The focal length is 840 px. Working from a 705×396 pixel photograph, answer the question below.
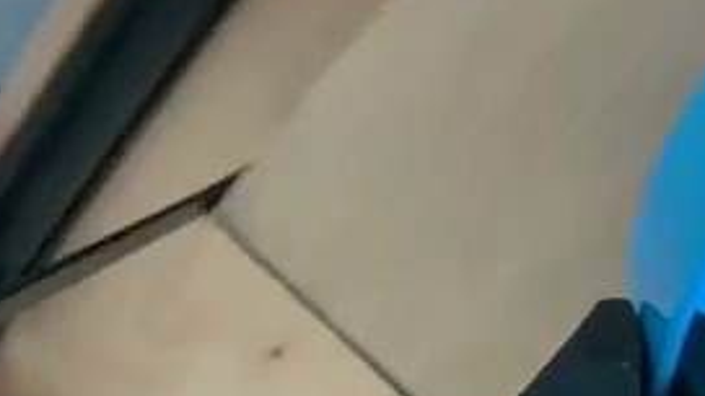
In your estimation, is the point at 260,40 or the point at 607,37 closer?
the point at 607,37

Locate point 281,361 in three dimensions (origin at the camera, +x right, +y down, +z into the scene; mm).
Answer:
(-18, 44, 237)

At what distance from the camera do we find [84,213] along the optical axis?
0.241m

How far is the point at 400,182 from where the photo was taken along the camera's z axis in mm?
179

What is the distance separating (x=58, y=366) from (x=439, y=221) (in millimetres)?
142

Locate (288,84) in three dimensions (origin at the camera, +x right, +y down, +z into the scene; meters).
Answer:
(-0.014, -0.027, 0.208)

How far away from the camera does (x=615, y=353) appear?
0.272ft

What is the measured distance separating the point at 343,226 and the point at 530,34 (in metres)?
0.058

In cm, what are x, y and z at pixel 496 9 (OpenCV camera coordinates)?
(2.8, -3.7, 16.4)

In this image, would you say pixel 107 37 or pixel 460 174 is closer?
pixel 460 174

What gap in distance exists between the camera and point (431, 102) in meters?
0.173

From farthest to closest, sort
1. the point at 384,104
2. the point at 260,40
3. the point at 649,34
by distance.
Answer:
the point at 260,40 > the point at 384,104 > the point at 649,34

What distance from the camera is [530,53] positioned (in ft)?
0.533

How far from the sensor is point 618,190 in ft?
0.531

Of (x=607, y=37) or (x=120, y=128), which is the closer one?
(x=607, y=37)

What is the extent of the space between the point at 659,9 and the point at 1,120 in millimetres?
169

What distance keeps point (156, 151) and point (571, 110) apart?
4.42 inches

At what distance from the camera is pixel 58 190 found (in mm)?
235

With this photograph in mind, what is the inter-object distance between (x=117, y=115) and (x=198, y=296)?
5.3 centimetres

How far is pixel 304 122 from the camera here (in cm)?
18.7

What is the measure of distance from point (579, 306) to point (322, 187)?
61mm

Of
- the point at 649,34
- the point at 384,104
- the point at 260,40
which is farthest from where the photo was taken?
the point at 260,40

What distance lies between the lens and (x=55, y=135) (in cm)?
23.2
